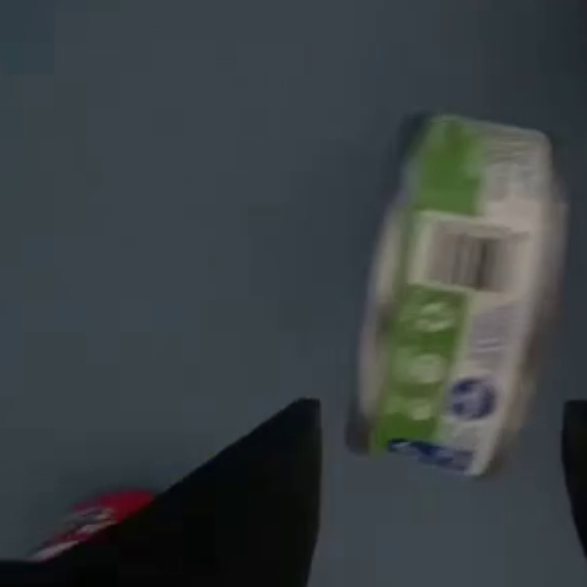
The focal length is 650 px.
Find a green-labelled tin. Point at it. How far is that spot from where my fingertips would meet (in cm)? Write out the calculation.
Where the fingertips would meet: pixel (443, 421), depth ≈ 10.9 cm
Green-labelled tin: pixel (457, 324), depth ≈ 11.1 cm
Ahead = object depth − fingertip depth = 11.1 − 10.9 = 0.2 cm
Right of the fingertips ≈ 0.3 cm
Down from the fingertips ≈ -1.6 cm
Total distance = √(ahead² + right² + down²) = √(0.2² + 0.3² + (-1.6)²) = 1.6 cm
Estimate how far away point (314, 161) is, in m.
0.20
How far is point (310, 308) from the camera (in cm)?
21.4
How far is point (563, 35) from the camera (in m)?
0.19
